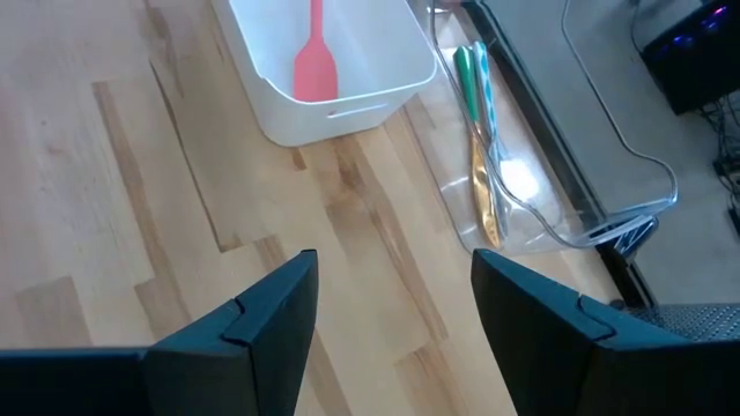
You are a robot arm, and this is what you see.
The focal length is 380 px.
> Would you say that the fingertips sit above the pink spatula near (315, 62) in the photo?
No
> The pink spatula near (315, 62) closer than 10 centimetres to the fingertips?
No
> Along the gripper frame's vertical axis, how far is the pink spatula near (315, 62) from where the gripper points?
Up 5.6 centimetres
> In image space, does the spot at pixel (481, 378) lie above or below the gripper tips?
Below
